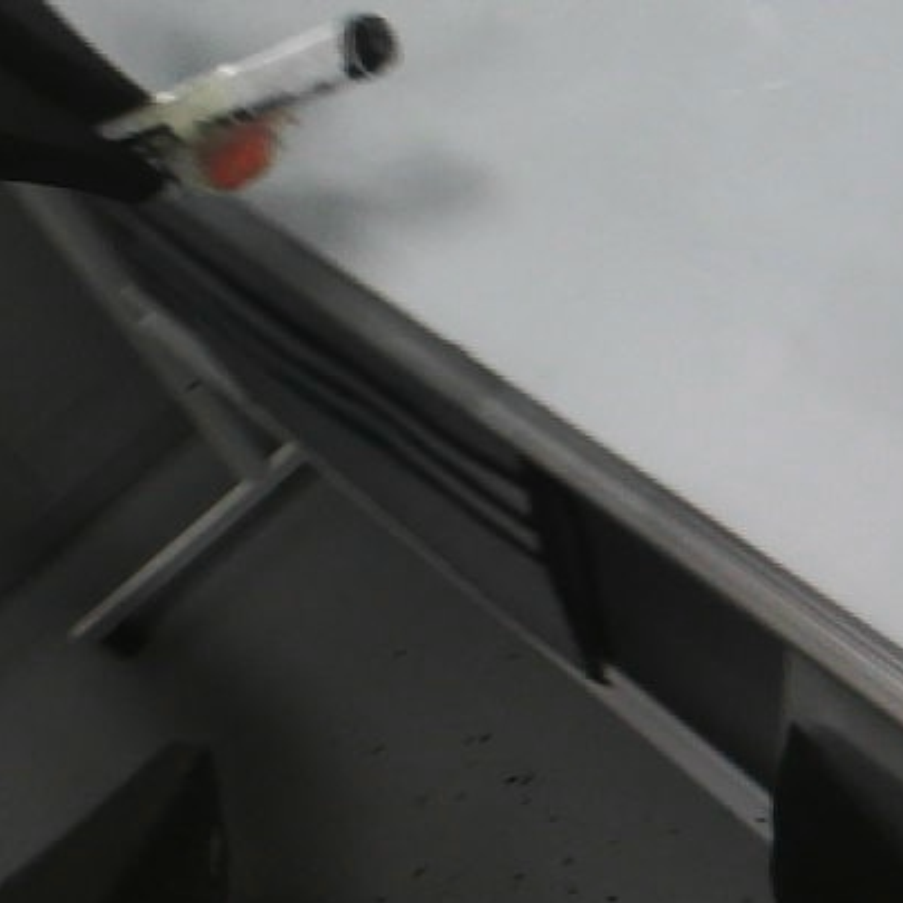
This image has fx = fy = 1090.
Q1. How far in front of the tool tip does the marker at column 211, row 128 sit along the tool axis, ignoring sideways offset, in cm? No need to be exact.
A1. Roughly 23 cm.

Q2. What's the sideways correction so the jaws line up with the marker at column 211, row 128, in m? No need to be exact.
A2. 0.08 m to the left, more or less.

